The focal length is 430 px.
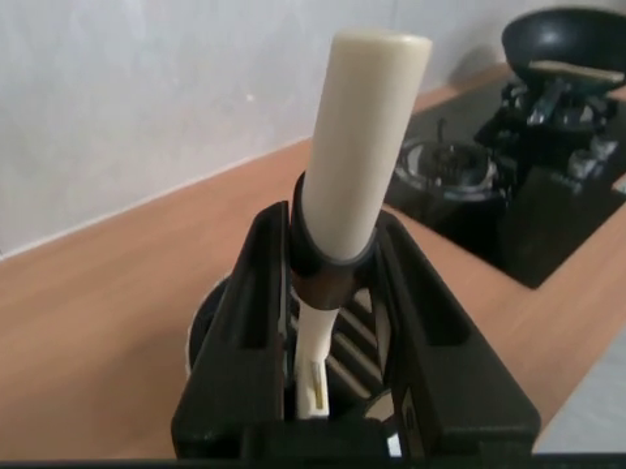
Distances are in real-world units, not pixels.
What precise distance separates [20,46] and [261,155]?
381mm

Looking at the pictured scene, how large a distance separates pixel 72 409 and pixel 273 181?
416mm

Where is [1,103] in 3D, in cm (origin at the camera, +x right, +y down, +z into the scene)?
(-33.7, -14.2, 44.4)

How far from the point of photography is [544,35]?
0.822 meters

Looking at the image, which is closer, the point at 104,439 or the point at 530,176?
the point at 104,439

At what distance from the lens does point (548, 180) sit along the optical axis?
0.686 meters

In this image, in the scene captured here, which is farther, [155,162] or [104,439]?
[155,162]

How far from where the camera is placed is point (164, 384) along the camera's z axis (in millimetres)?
387

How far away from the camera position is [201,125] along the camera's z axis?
62.9cm

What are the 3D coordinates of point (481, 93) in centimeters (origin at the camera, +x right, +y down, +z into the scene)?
(37.0, -31.1, 95.7)

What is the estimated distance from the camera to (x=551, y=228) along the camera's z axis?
0.604m

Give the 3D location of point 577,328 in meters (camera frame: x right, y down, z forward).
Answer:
(0.291, 0.105, 0.478)

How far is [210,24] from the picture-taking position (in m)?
0.556

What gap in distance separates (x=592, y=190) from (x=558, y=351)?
33.8 centimetres

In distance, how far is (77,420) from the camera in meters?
0.357

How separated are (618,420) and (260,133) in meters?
1.221

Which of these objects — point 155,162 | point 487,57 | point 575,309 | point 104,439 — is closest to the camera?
point 104,439

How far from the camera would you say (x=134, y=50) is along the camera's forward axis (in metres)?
0.508

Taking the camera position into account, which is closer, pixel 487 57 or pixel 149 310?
pixel 149 310

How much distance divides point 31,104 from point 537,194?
27.11 inches

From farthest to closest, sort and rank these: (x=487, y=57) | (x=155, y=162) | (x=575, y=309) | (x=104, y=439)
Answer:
(x=487, y=57) → (x=155, y=162) → (x=575, y=309) → (x=104, y=439)

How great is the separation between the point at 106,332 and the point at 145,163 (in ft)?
0.873

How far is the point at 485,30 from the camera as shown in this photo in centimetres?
100.4
